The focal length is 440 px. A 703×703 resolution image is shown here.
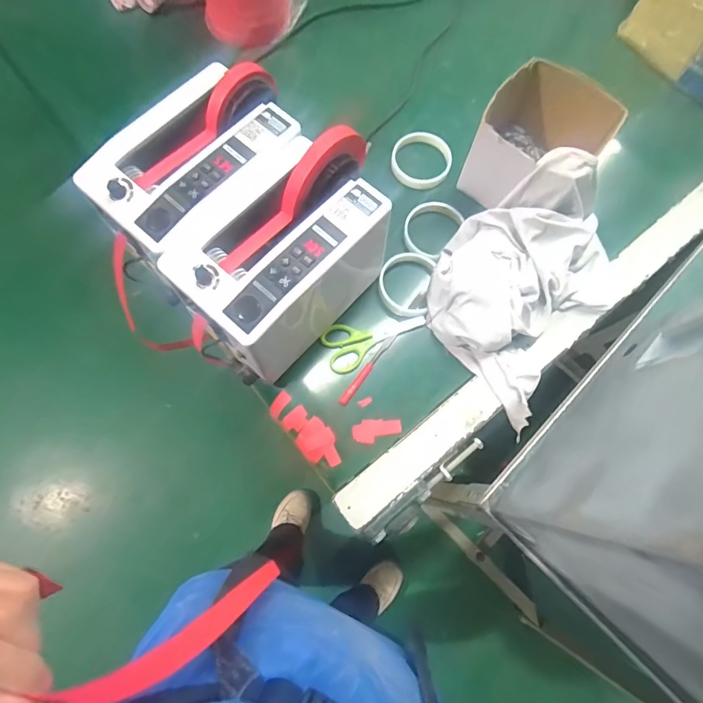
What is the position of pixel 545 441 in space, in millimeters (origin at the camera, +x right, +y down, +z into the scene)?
(229, 105, 523)

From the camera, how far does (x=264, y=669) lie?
1.119 ft

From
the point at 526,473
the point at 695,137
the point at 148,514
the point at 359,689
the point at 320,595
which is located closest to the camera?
the point at 359,689

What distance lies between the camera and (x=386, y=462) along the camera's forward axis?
1.677ft

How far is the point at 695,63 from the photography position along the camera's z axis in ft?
2.16

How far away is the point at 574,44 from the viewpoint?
738 mm

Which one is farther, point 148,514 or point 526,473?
point 148,514

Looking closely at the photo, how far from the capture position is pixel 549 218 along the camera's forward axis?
52.2 cm

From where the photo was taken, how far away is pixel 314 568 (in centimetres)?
110.7

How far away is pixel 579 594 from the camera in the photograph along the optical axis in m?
0.49

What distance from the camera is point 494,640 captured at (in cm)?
113.1

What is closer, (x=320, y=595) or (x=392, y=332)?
(x=392, y=332)

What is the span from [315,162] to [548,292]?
310 mm

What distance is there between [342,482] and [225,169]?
1.193ft

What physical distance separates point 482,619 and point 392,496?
0.88 metres

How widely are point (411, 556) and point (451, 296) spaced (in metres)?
0.86

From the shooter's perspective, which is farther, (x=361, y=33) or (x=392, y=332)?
(x=361, y=33)

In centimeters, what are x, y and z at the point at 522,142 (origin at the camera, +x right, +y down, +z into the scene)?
(24.4, -29.7, 63.2)

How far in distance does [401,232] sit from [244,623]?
19.18 inches

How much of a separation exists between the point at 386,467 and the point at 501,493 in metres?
0.14

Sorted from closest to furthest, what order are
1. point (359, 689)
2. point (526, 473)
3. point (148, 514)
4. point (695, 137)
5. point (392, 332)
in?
point (359, 689)
point (526, 473)
point (392, 332)
point (695, 137)
point (148, 514)

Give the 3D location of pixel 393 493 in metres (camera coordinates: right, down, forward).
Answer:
(0.047, 0.160, 0.498)

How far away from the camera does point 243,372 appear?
501 mm
